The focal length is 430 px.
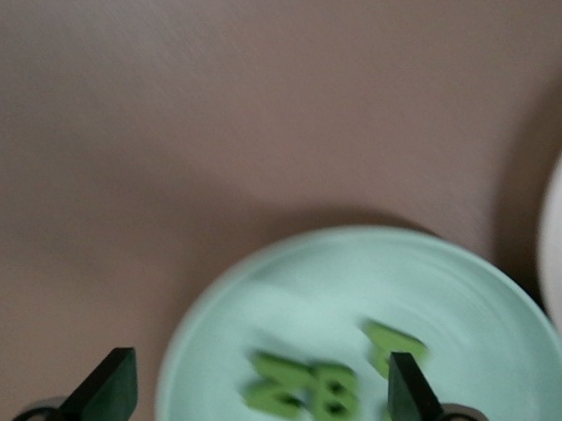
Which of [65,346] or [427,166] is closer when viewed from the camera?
[427,166]

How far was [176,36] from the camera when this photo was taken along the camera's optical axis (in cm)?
20.4

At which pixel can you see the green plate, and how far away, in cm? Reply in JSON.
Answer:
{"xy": [453, 305], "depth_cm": 20.8}

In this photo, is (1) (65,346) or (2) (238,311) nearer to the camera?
(2) (238,311)

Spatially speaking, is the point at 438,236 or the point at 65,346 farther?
the point at 65,346

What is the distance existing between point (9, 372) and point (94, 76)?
168 millimetres

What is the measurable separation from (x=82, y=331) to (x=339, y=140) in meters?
0.169

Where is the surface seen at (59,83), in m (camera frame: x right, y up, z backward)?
(-0.108, 0.062, -0.211)

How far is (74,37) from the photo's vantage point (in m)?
0.207

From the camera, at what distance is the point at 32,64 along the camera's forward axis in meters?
0.210

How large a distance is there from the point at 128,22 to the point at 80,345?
0.553 ft

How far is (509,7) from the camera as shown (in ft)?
0.630

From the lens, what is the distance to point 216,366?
22.1 centimetres

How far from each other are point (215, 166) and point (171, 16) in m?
0.073

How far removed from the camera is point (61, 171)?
0.218 m

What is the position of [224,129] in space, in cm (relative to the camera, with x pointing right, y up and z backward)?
(-2.7, 4.0, -21.0)

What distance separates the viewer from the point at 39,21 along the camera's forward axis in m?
0.207

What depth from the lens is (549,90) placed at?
0.197 metres
